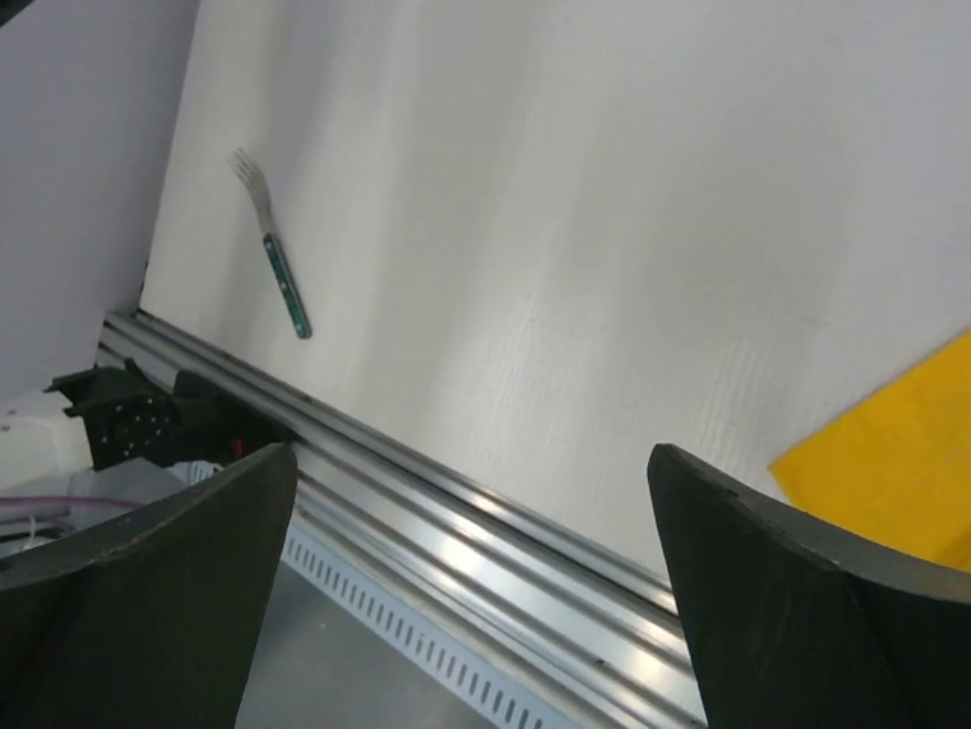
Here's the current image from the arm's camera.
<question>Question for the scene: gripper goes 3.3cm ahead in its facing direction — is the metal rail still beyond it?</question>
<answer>yes</answer>
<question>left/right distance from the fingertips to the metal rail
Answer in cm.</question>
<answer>Relative to the jaws, the side-to-side position of the metal rail is 6.1cm right.</answer>
